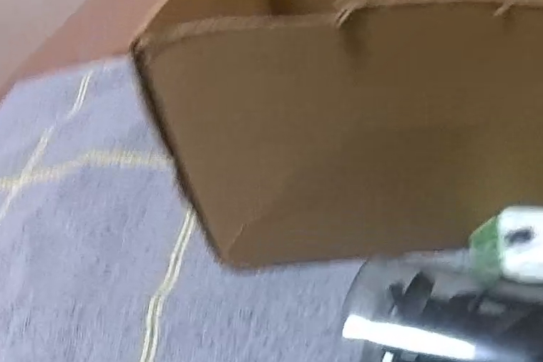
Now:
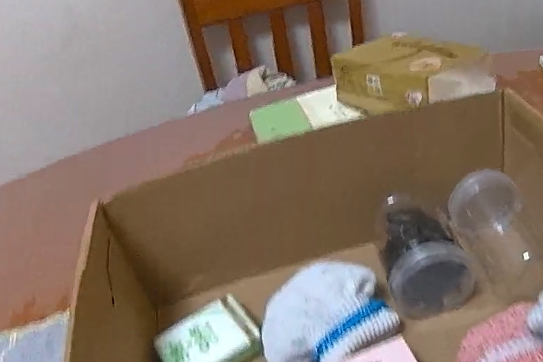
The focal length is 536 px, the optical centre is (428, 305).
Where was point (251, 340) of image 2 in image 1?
hidden
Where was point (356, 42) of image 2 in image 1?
out of view
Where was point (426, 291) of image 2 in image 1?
out of view
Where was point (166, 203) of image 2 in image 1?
out of view
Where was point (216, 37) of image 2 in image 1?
out of view
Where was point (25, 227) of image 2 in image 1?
out of view
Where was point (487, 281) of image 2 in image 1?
out of view
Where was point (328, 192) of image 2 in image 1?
out of view
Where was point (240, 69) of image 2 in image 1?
out of view
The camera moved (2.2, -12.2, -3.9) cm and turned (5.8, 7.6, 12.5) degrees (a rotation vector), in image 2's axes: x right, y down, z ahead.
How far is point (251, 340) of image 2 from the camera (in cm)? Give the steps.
In image 1: hidden, so can't triangulate
Depth by eye ≈ 32.0 cm
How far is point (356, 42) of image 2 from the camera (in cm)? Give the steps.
In image 1: out of view, so can't triangulate
Depth by eye ≈ 102.4 cm
